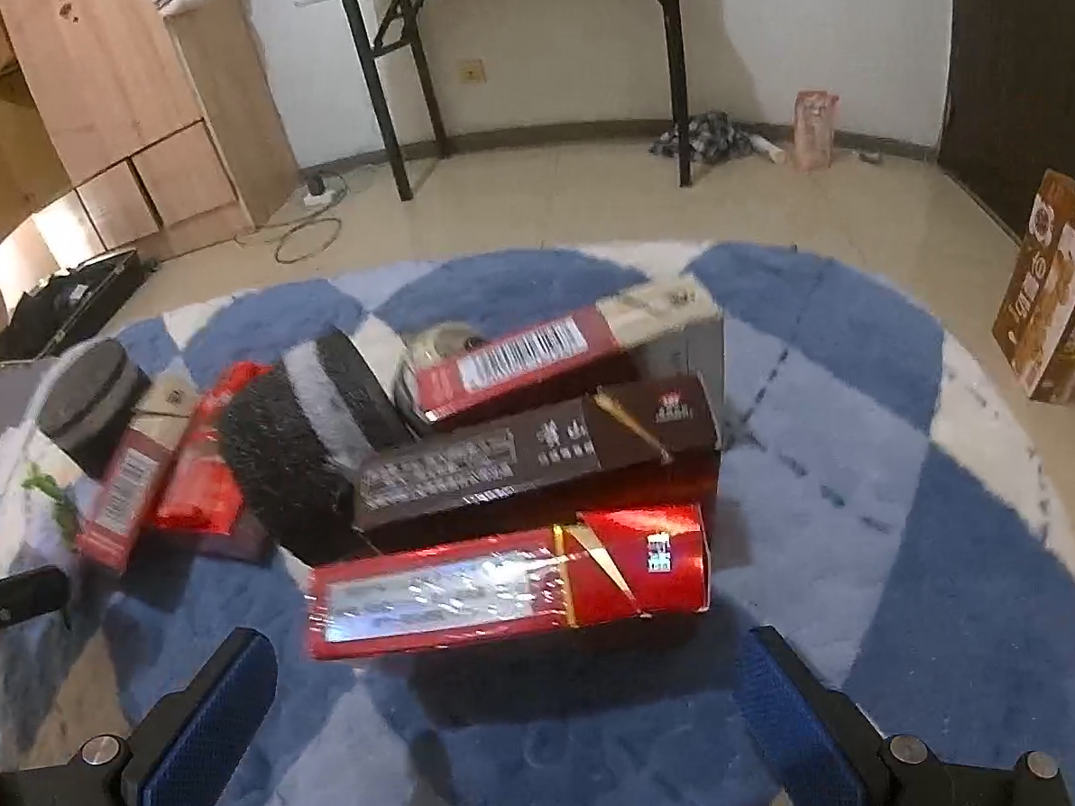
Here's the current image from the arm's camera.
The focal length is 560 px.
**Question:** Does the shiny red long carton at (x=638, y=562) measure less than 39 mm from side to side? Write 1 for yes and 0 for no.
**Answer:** 1

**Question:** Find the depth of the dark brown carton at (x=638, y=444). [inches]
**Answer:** approx. 4.8 in

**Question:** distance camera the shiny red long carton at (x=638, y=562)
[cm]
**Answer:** approx. 10.7 cm

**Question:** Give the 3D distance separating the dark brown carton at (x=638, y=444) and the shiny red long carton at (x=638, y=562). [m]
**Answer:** approx. 0.029 m

